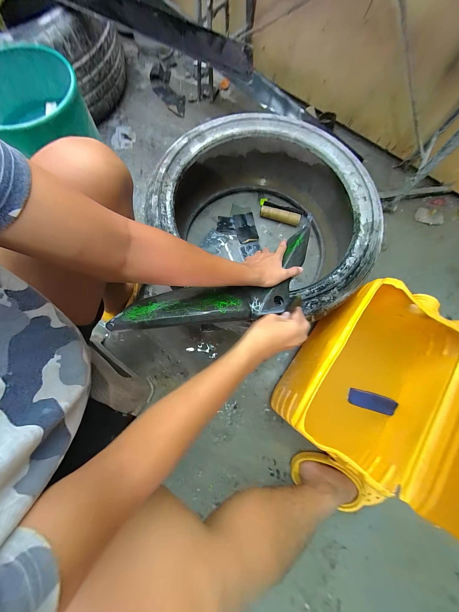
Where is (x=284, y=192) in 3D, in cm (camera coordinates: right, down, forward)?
(19.8, -41.2, 76.9)

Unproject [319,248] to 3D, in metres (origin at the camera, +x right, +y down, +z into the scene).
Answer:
(0.316, -0.203, 0.747)

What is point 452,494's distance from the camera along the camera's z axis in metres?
0.340

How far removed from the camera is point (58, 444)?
0.212 meters

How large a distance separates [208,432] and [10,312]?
54.2cm

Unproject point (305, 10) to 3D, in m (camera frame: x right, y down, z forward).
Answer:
(0.226, -0.874, 0.628)

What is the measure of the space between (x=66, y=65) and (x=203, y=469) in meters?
1.113

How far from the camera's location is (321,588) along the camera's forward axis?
0.515 m

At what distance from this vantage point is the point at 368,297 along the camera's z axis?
0.476 meters

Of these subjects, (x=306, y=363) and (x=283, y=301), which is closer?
(x=283, y=301)

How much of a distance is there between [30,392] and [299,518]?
0.496 metres

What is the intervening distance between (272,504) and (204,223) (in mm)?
781

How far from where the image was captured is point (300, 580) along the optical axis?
1.726ft

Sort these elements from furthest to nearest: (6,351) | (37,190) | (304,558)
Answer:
(304,558) > (6,351) > (37,190)

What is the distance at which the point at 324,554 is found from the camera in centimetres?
54.2

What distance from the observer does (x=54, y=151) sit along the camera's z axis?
243 mm

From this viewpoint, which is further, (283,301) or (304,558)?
(304,558)

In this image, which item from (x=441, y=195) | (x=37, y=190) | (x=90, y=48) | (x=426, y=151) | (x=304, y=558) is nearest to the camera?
(x=37, y=190)

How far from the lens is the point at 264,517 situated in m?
0.367

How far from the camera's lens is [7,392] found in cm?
19.0

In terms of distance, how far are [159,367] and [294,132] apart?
0.763 meters

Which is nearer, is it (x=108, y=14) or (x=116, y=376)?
(x=116, y=376)

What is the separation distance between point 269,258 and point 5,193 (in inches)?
14.81
